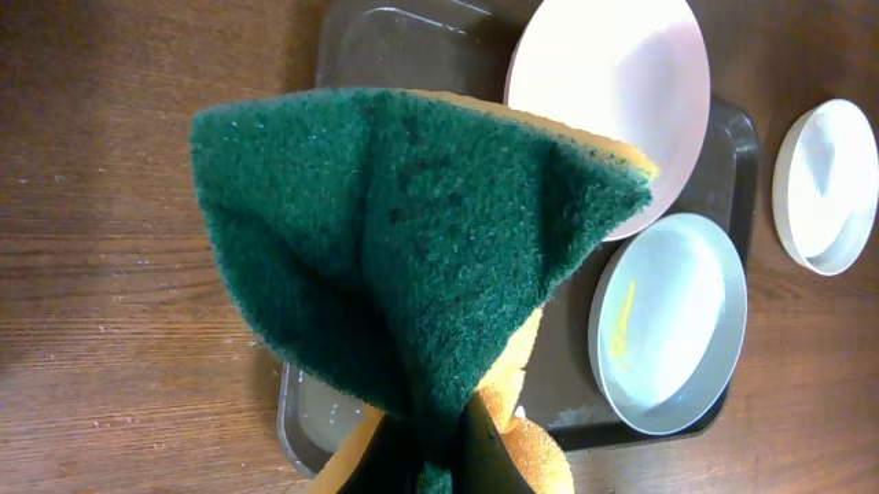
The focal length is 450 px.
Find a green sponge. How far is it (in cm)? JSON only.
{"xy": [407, 212], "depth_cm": 7.6}
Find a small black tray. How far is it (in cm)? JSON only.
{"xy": [398, 43], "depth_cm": 27.5}
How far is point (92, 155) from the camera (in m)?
0.214
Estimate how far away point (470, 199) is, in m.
0.075
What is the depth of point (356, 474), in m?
0.062
